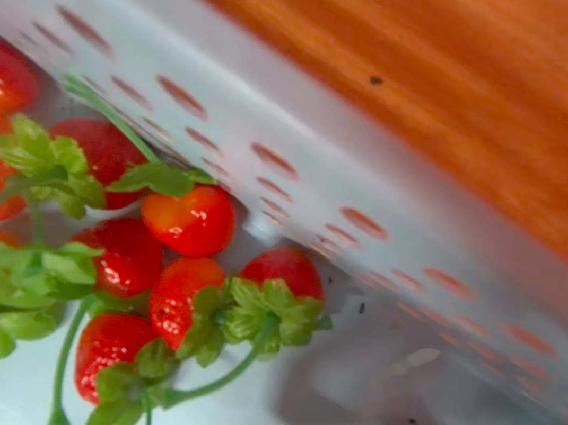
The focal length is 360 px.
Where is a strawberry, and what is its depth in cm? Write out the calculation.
Location: (190, 223)
Edges: (150, 230), (235, 214)
Size in the image = √((235 - 150)² + (230 - 214)²) = 86 px
Actual size ≈ 2.4 cm
Distance = focal length × actual size / size in the image = 360 × 2.4 / 86 = 10.0 cm
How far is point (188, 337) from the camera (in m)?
0.10
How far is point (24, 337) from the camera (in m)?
0.10
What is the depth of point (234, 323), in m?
0.10
